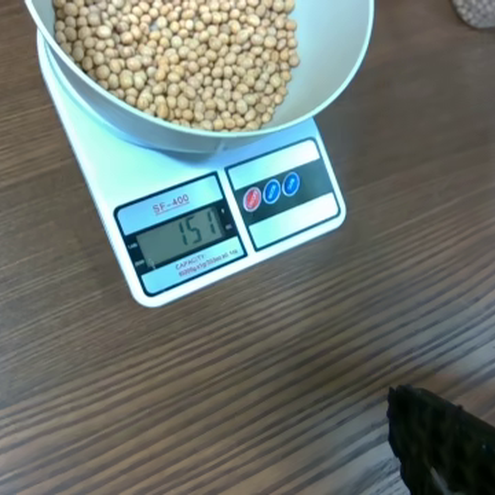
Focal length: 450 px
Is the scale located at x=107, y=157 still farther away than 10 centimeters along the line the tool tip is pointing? yes
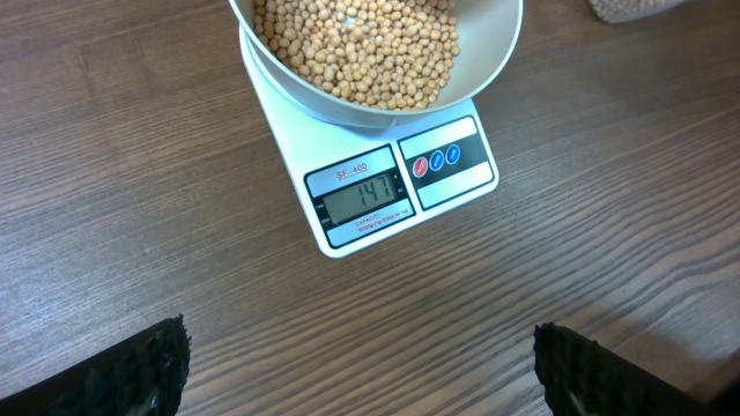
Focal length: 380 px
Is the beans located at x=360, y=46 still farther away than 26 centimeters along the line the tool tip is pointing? no
